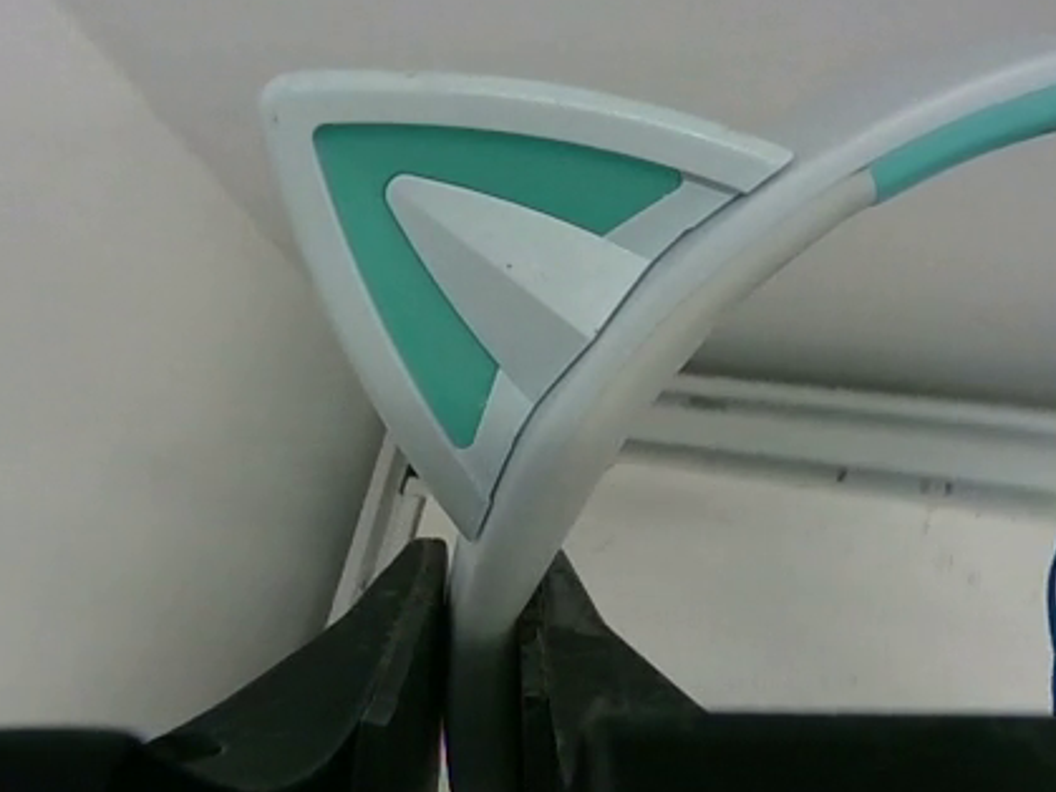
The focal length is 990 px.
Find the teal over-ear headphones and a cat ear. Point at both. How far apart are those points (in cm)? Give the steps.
Teal over-ear headphones: pixel (528, 248), depth ≈ 10.4 cm
Cat ear: pixel (477, 218), depth ≈ 10.3 cm
Difference across the image ≈ 0.6 cm
Depth difference = 10.4 − 10.3 = 0.1 cm
Distance = √(difference across the image² + depth difference²) = √(0.6² + 0.1²) = 0.6 cm
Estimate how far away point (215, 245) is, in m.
0.496
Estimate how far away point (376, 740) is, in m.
0.082
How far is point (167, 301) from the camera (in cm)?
47.0
